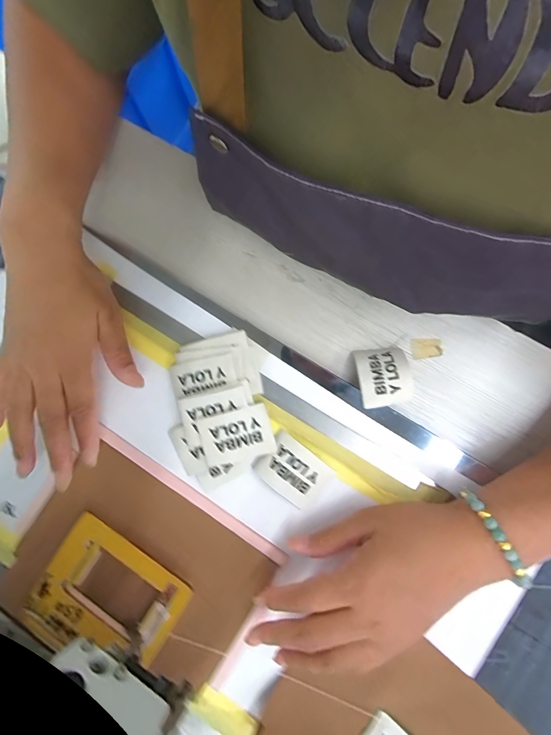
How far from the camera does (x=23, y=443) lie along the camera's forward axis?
0.858 ft

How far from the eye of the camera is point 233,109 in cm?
19.1

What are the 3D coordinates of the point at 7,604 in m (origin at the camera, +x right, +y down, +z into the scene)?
(-0.221, 0.195, 0.286)

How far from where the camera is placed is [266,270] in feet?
1.054

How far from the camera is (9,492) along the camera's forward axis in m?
0.300

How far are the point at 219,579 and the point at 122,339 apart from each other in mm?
203

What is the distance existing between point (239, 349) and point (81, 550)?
200 mm

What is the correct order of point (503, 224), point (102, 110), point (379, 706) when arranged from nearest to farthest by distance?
1. point (503, 224)
2. point (379, 706)
3. point (102, 110)

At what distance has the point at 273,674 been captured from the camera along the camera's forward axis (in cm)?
26.5

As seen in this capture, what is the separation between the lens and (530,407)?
11.61 inches

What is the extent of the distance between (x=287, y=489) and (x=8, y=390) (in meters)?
0.228

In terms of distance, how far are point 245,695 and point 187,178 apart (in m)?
0.447

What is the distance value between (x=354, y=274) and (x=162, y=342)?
6.65 inches

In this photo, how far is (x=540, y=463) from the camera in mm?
244

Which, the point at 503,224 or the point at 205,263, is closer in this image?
the point at 503,224

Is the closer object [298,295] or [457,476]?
[457,476]

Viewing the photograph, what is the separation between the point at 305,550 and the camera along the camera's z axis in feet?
0.824

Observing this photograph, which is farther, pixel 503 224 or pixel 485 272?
pixel 485 272

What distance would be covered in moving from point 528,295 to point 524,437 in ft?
0.469

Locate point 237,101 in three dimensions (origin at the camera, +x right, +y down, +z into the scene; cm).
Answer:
(-2.1, -14.4, 18.8)

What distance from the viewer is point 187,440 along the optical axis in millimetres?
286

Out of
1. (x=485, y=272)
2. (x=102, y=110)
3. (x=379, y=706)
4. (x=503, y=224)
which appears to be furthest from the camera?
(x=102, y=110)

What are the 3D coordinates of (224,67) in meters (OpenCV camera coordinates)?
(-0.026, -0.155, 0.179)
